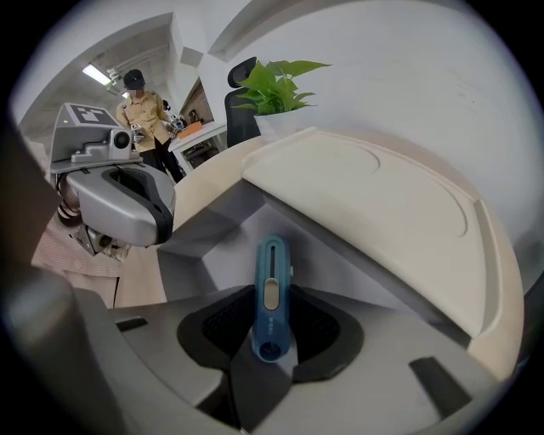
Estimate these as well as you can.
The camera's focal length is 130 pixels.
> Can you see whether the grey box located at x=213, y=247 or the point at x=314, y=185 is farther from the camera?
grey box located at x=213, y=247
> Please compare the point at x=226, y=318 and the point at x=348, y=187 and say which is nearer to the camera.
point at x=226, y=318
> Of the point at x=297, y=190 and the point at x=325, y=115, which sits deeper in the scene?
point at x=325, y=115
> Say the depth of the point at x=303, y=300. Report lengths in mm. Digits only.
81
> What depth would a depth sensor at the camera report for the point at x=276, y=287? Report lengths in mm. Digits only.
99
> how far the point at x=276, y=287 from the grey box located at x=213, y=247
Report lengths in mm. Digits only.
104
